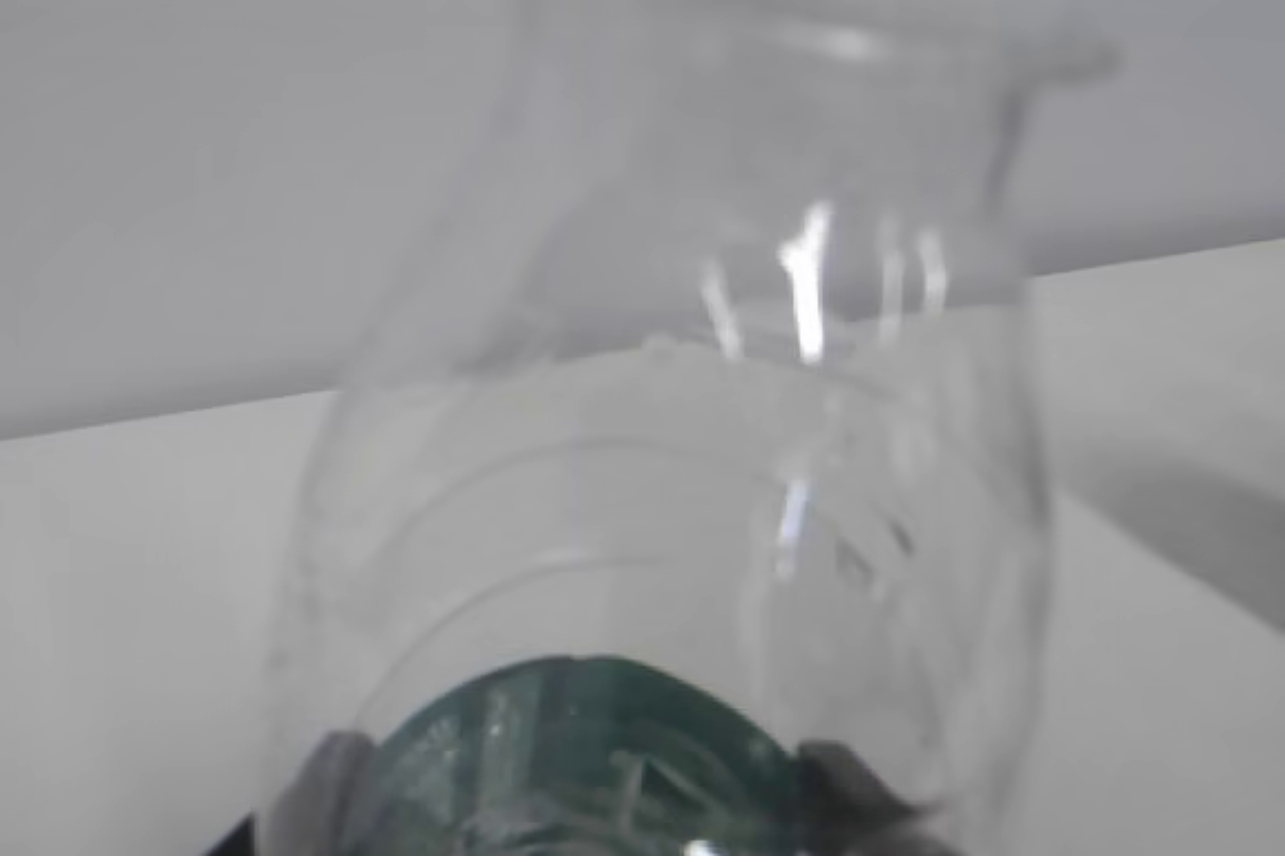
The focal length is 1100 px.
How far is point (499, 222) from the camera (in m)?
0.346
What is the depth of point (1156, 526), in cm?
32.4
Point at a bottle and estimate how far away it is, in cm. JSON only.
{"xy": [655, 658], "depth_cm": 24.9}
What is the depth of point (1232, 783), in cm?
23.5
